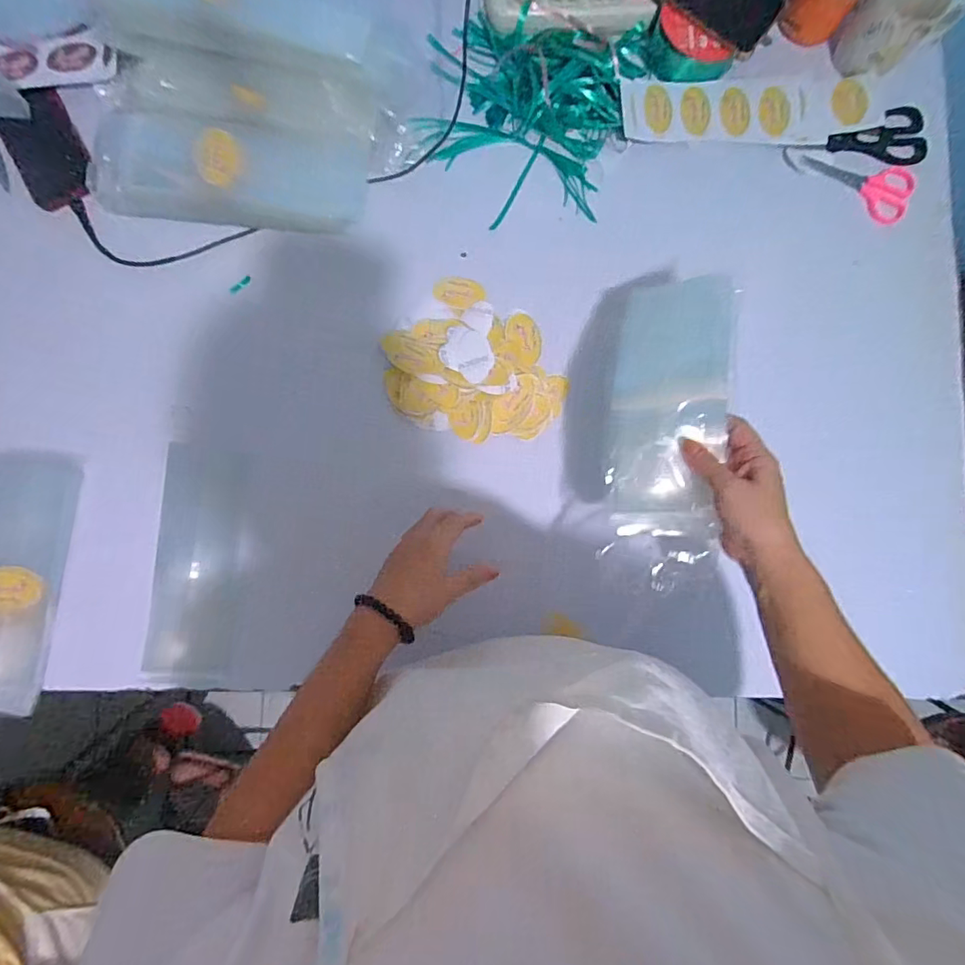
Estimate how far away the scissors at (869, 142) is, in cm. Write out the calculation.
Edge pixels: (784, 148), (927, 148)
Actual span across the view ≈ 18.2 cm
Span in the image = 927 - 784 = 143 px
Focal length ≈ 520 px
Depth = focal length × actual span / span in the image = 520 × 18.2 / 143 = 66.2 cm
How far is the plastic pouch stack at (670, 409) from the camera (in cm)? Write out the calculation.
Edge pixels: (678, 279), (653, 591)
Actual span across the view ≈ 30.2 cm
Span in the image = √((678 - 653)² + (591 - 279)²) = 313 px
Depth = focal length × actual span / span in the image = 520 × 30.2 / 313 = 50.2 cm
